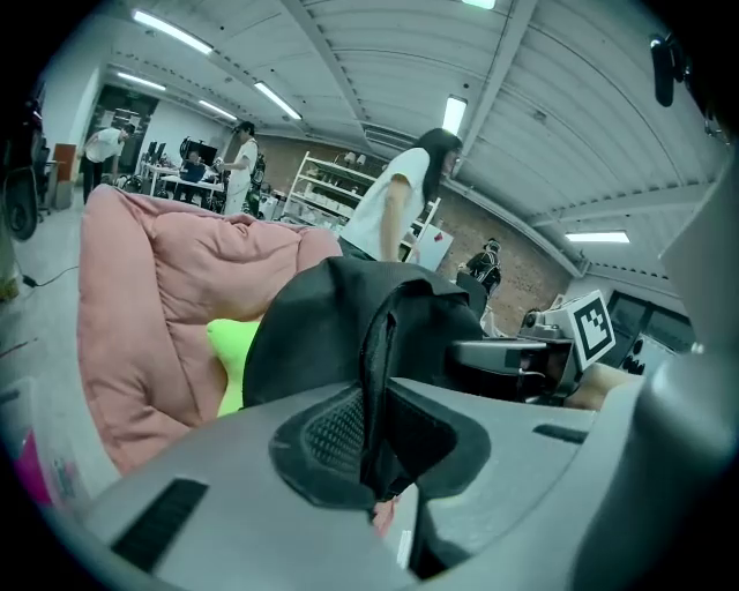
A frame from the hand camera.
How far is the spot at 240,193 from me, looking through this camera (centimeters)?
around 155.8 cm
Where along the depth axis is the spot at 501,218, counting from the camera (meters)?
around 2.999 m
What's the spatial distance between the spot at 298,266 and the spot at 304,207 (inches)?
around 147.1 in
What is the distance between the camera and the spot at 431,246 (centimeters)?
around 311.0 cm
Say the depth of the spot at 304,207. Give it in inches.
around 137.6 in
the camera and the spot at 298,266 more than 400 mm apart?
yes
